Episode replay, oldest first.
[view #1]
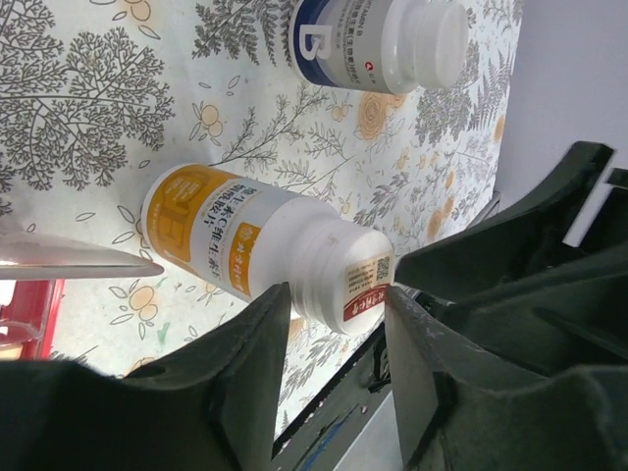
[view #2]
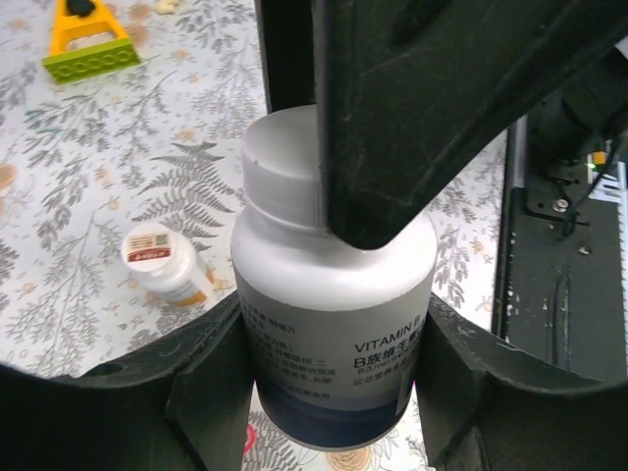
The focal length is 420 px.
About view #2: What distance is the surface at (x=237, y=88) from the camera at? 503 millimeters
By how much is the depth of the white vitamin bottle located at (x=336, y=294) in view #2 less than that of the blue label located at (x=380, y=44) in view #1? 116 millimeters
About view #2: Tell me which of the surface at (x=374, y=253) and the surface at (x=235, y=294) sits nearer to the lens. the surface at (x=374, y=253)
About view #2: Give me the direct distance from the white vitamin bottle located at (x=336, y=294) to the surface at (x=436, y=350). 37 millimeters
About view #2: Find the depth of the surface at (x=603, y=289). 408 millimeters
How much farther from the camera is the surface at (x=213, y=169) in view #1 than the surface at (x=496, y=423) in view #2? 132 millimeters
